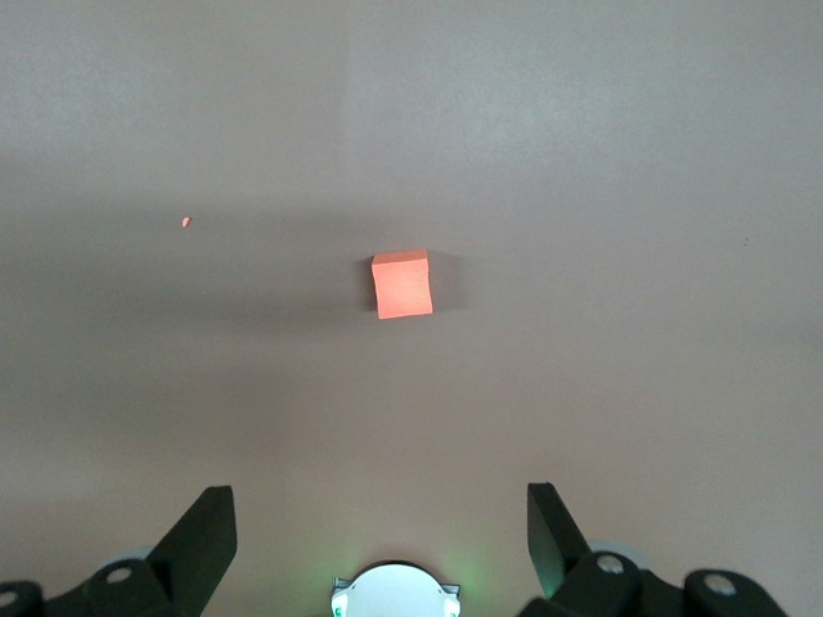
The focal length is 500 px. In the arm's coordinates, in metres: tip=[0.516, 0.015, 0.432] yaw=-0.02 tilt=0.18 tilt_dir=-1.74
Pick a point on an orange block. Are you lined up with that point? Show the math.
Orange block: pixel (401, 273)
Where the gripper would land: (410, 260)
Offset right in the picture ≈ -0.010 m
Offset up in the picture ≈ -0.012 m
Picture right, in the arm's axes = (cos(yaw), sin(yaw)) = (cos(-0.02), sin(-0.02)) = (1.000, -0.020)
Picture up, in the arm's axes = (-sin(yaw), cos(yaw)) = (0.020, 1.000)
Move = offset right × picture right + offset up × picture up = -0.010 × (1.000, -0.020) + (-0.012) × (0.020, 1.000) = (-0.010, -0.012) m
Goal = tip + move = (0.516, 0.015) + (-0.010, -0.012) = (0.506, 0.003) m
Length of the move = √((-0.010)² + (-0.012)²) = 0.016 m
Lined up (within 0.02 m)? 0.016 < 0.02, so yes
